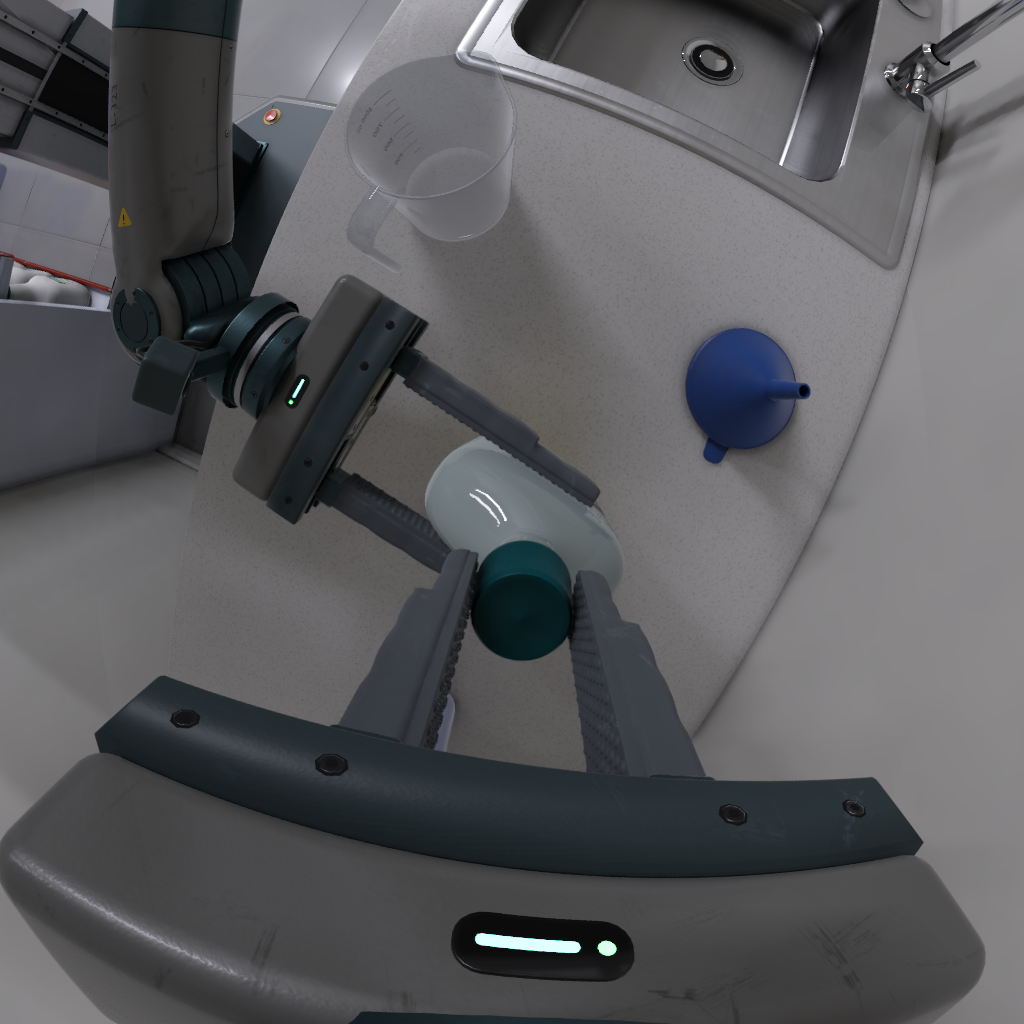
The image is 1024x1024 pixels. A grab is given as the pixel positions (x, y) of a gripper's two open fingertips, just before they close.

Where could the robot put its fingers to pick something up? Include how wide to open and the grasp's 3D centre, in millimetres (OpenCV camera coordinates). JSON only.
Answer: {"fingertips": [[894, 56], [948, 98]], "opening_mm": 80, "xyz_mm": [451, -477, 314]}

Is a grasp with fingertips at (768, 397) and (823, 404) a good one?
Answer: No

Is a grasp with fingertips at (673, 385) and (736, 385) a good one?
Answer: No

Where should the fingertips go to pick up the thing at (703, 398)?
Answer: [[791, 428], [792, 351]]

